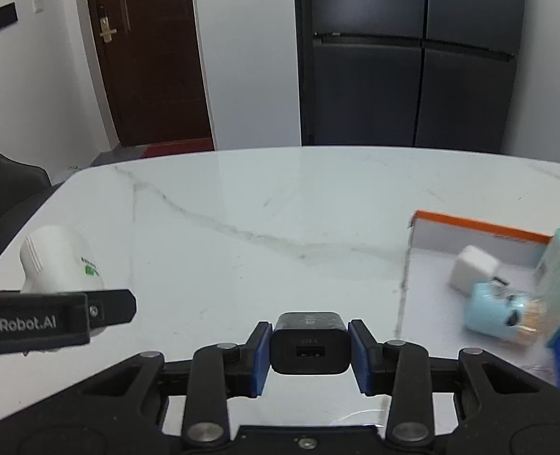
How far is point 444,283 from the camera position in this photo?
0.326 metres

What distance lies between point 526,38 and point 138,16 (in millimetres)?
2130

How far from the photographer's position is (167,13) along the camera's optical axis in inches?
71.58

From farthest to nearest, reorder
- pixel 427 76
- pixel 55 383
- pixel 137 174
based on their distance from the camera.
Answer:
pixel 427 76
pixel 137 174
pixel 55 383

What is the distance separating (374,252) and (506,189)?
0.881ft

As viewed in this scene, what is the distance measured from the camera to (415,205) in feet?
1.435

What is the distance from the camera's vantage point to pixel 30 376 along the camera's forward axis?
274 mm

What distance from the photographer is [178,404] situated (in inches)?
9.22

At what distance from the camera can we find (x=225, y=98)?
1261 mm

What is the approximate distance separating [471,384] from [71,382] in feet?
1.106

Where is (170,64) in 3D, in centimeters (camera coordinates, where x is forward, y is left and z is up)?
(202.9, 71.4, 104.8)

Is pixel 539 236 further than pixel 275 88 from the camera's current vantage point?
No

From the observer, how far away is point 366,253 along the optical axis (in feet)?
1.230

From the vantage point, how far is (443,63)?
1.108m

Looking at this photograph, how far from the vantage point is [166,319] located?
32.7cm

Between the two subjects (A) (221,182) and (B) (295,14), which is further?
(B) (295,14)

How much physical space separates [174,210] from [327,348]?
15.52 inches

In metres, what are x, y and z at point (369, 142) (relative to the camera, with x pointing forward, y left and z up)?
(1.359, -0.354, 0.346)

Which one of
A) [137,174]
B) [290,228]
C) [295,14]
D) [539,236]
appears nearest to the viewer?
[539,236]

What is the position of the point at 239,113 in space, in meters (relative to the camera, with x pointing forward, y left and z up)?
(1.297, 0.159, 0.435)

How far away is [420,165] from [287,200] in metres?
0.225

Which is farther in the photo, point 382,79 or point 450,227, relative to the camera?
point 382,79

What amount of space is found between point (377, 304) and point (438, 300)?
0.198 feet
